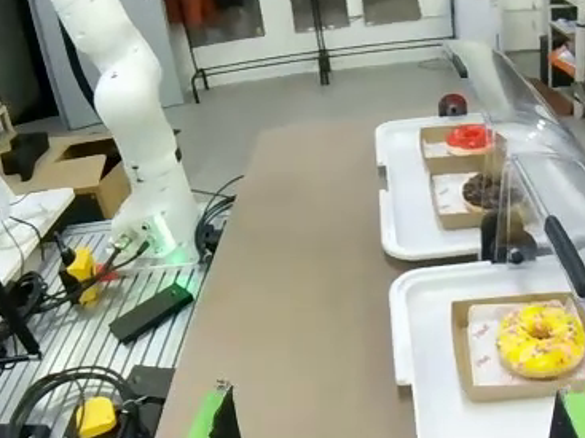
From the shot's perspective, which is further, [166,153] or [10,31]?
[10,31]

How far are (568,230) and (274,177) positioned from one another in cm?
66.8

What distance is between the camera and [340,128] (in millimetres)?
1185

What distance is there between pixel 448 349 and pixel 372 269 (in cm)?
18.7

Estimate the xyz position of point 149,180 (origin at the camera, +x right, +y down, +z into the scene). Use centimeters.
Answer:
(-27.8, -7.5, 109.2)

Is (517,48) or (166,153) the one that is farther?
(517,48)

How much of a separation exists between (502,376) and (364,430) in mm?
151

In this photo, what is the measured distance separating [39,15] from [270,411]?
461.5cm

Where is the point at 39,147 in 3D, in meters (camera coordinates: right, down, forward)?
(-1.520, -0.434, 3.211)

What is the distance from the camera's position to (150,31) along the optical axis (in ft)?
13.838

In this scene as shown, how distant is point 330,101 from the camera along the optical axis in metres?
3.923

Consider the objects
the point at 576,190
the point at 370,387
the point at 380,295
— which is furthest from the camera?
the point at 380,295

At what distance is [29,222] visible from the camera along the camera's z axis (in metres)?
1.252

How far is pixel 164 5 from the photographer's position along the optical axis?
4.135 m

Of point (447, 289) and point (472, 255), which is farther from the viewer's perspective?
point (472, 255)

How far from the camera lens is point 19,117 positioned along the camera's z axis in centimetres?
491.4

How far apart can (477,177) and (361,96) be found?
3171 mm

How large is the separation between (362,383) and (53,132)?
4.682 m

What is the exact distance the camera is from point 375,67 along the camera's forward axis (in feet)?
14.604

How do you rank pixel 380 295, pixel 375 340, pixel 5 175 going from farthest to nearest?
pixel 5 175 → pixel 380 295 → pixel 375 340

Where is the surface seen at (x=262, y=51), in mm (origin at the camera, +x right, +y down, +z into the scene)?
(-267, -1359, 4570)

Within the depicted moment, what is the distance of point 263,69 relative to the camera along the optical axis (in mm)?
4642

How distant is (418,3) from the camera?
4.243 m
